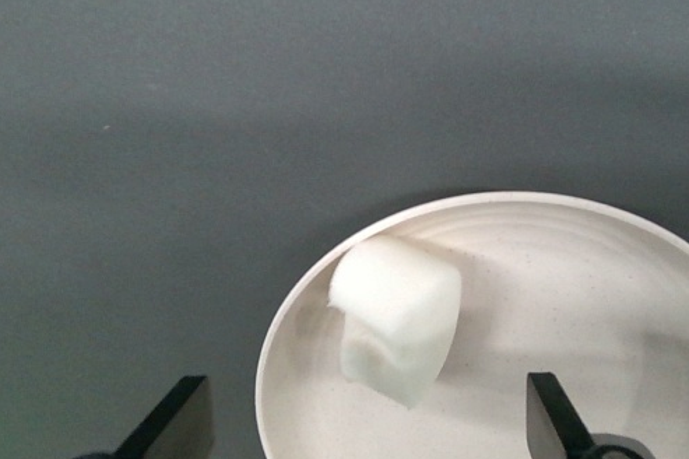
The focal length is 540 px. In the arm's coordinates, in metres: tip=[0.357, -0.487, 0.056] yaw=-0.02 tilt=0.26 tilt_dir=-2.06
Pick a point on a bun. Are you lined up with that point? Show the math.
Bun: pixel (393, 318)
Where the gripper would land: (386, 353)
Gap right in the image ≈ 0.003 m
Gap up in the image ≈ 0.014 m
Image right, in the arm's axes = (cos(yaw), sin(yaw)) = (cos(-0.02), sin(-0.02)) = (1.000, -0.020)
Image up, in the arm's axes = (-sin(yaw), cos(yaw)) = (0.020, 1.000)
Move = gap right * image right + gap up * image up = 0.003 * (1.000, -0.020) + 0.014 * (0.020, 1.000) = (0.003, 0.014) m
New position = tip + move = (0.357, -0.487) + (0.003, 0.014) = (0.360, -0.473) m
Distance to move = sqrt(0.003^2 + 0.014^2) = 0.014 m
Lined up (within 0.02 m)? 0.014 < 0.02, so yes
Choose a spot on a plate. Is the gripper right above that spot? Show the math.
Plate: pixel (681, 297)
Where the gripper would land: (386, 353)
Gap right in the image ≈ 0.107 m
Gap up in the image ≈ 0.014 m
Image right, in the arm's axes = (cos(yaw), sin(yaw)) = (cos(-0.02), sin(-0.02)) = (1.000, -0.020)
Image up, in the arm's axes = (-sin(yaw), cos(yaw)) = (0.020, 1.000)
Move = gap right * image right + gap up * image up = 0.107 * (1.000, -0.020) + 0.014 * (0.020, 1.000) = (0.107, 0.012) m
New position = tip + move = (0.357, -0.487) + (0.107, 0.012) = (0.464, -0.475) m
Distance to move = sqrt(0.107^2 + 0.012^2) = 0.108 m
Lined up (within 0.02 m)? 0.108 >= 0.02, so no
